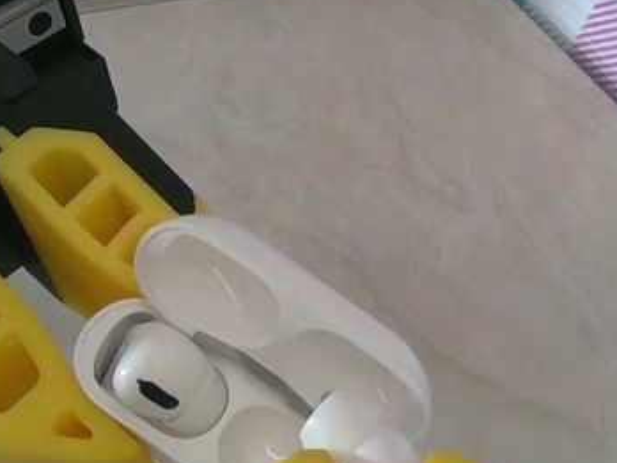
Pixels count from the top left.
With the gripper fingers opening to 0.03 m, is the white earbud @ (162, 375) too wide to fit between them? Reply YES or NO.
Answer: NO.
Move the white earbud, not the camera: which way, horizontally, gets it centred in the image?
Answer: Right.
